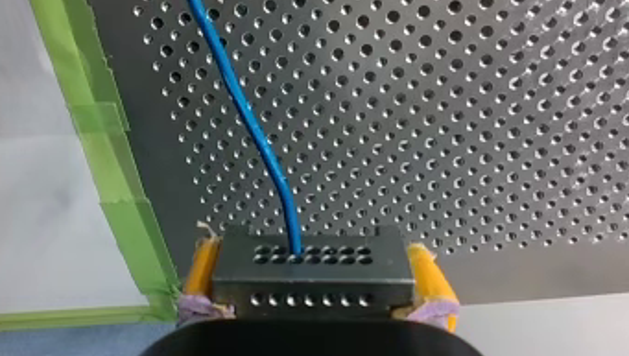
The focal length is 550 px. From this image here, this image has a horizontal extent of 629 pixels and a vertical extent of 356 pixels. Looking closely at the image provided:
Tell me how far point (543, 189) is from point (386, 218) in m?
0.125

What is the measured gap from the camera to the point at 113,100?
0.420 meters

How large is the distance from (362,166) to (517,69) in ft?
0.437

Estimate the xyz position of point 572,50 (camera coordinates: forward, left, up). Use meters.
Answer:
(0.382, -0.176, 0.087)

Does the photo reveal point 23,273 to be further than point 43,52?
Yes

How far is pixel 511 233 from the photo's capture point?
47.5cm

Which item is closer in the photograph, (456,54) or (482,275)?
(456,54)

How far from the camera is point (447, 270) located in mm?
497

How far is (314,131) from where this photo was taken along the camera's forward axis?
42.6 cm

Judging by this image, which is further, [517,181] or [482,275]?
[482,275]

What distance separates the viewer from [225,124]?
1.398 ft

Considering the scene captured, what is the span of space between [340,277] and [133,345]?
63.1 centimetres

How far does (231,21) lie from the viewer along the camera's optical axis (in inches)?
15.01

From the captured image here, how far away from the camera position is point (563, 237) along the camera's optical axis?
469mm

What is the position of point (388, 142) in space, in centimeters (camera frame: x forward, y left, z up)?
(42.8, -5.7, 2.7)

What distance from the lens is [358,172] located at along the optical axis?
448 millimetres

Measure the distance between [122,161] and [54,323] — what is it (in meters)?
0.239

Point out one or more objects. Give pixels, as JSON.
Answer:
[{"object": "blue cable", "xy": [240, 106]}, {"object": "dark metal connector", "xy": [310, 264]}]
